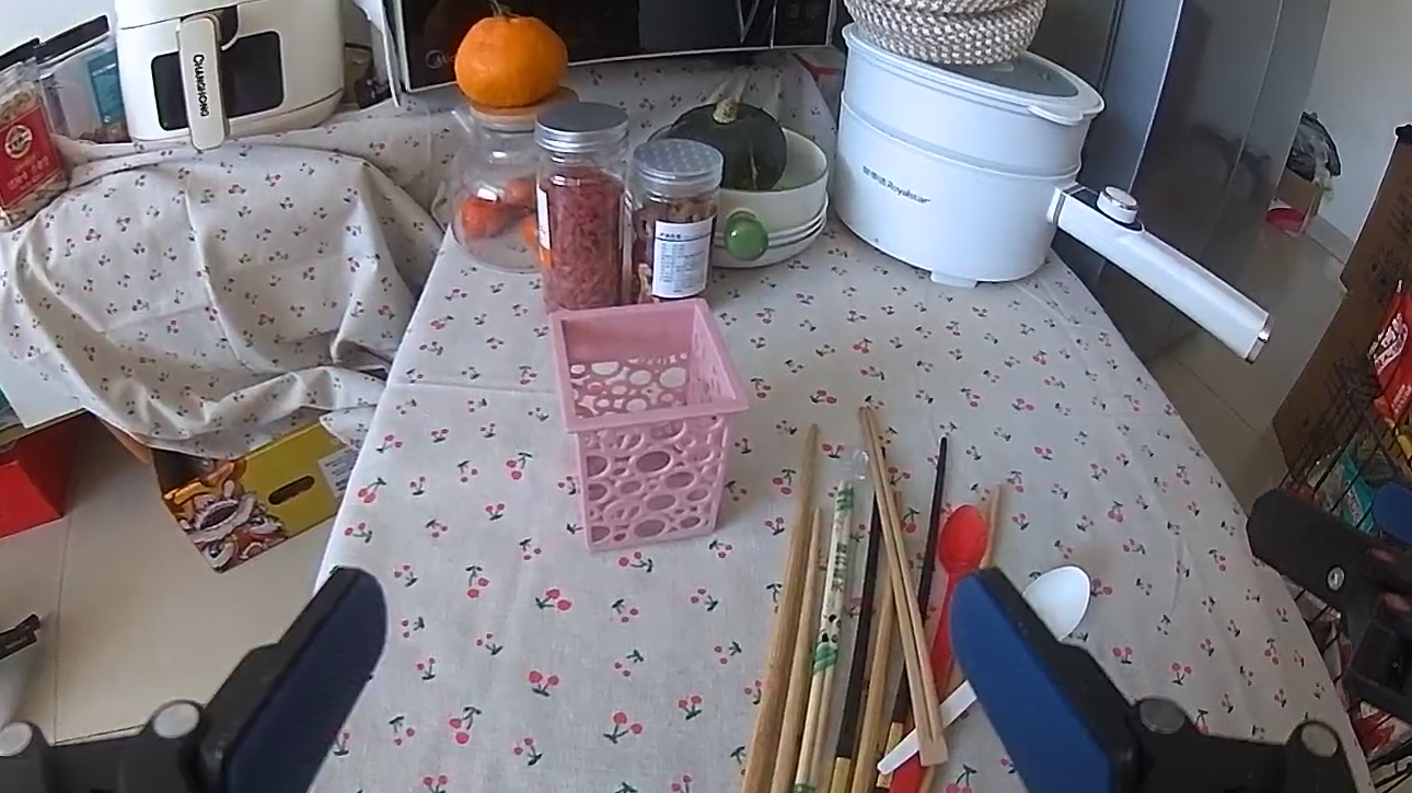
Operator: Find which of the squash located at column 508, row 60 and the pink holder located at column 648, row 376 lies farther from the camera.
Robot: It's the squash.
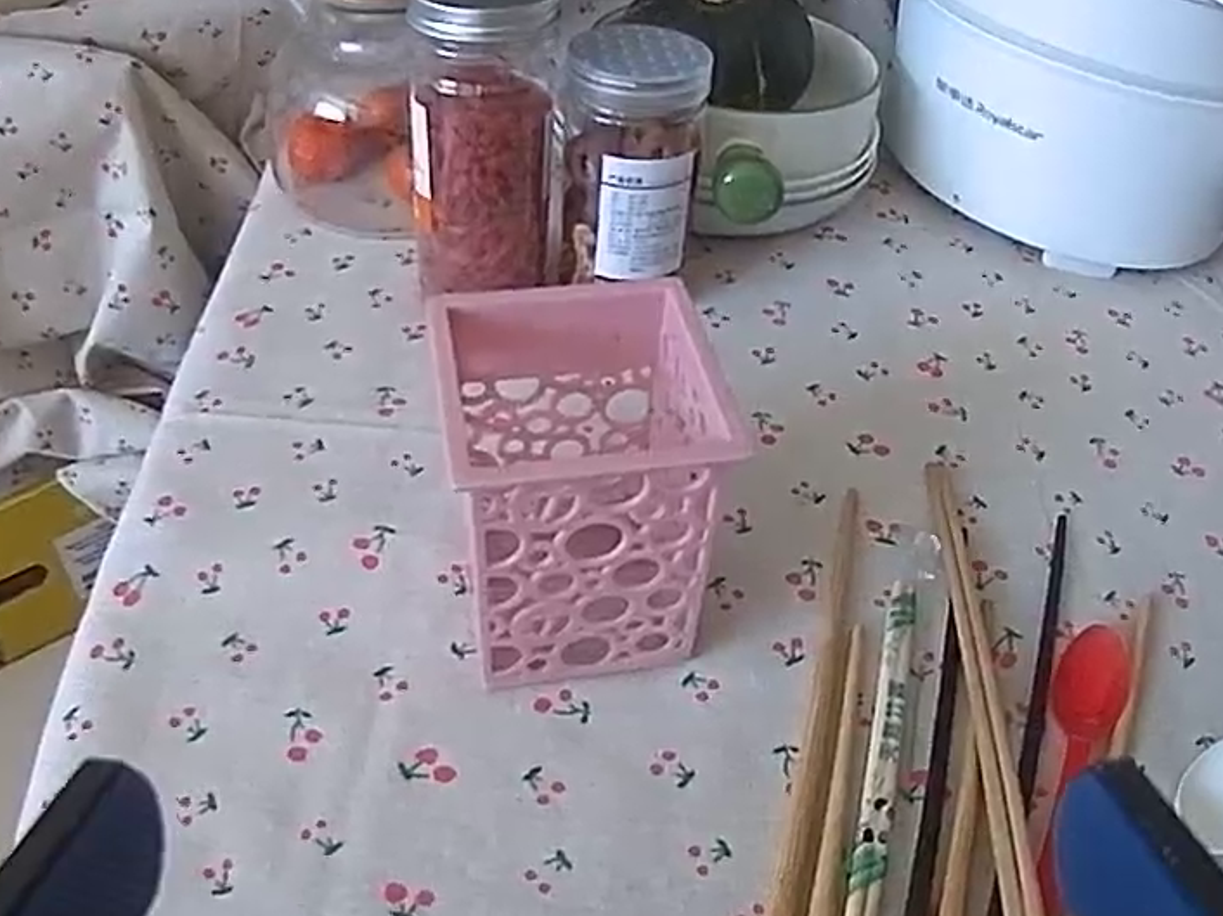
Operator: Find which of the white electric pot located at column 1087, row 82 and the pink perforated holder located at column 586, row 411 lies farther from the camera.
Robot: It's the white electric pot.
